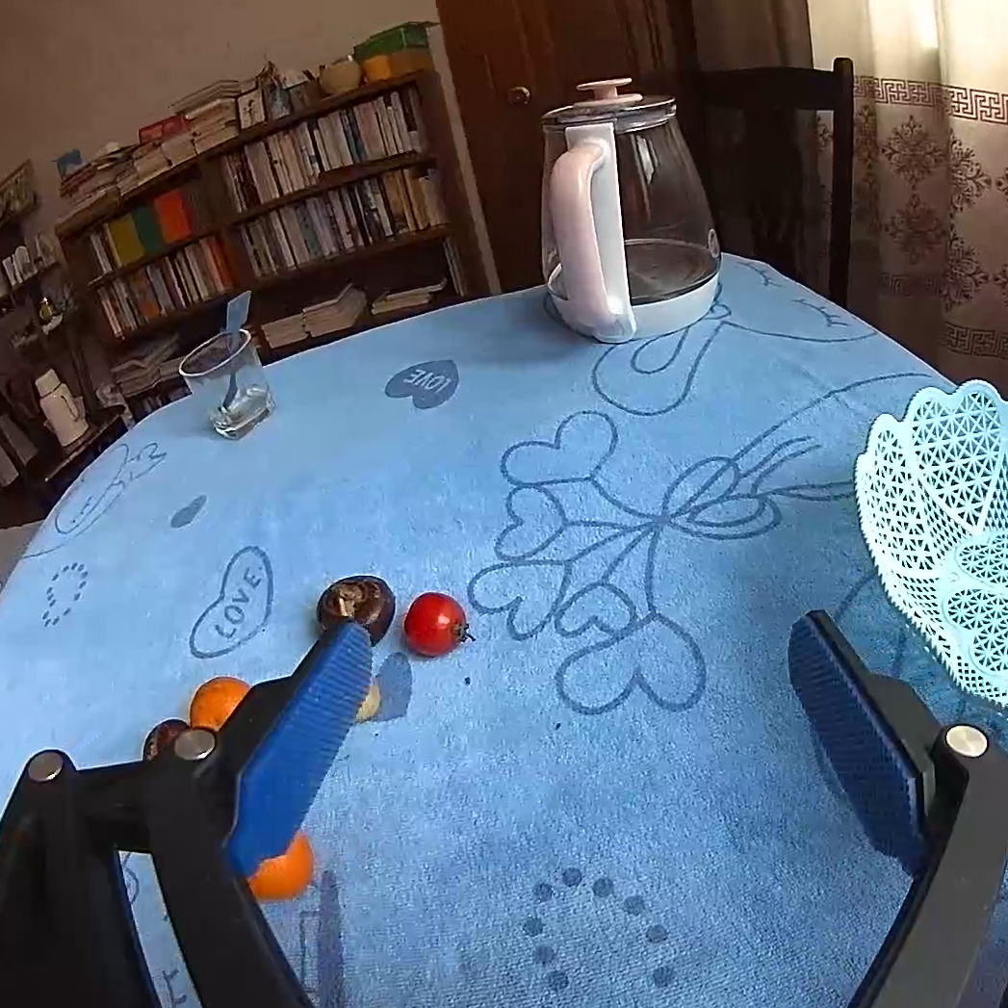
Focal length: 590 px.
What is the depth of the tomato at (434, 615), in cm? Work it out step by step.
Physical span ≈ 2.9 cm
Edge pixels: (432, 592), (439, 656)
Span in the image = sqrt((439 - 432)^2 + (656 - 592)^2) = 64 px
Distance from the camera = focal length * physical span / span in the image = 590 * 2.9 / 64 = 26.7 cm
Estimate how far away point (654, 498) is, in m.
0.318
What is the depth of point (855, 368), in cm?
38.2
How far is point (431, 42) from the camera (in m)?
1.555
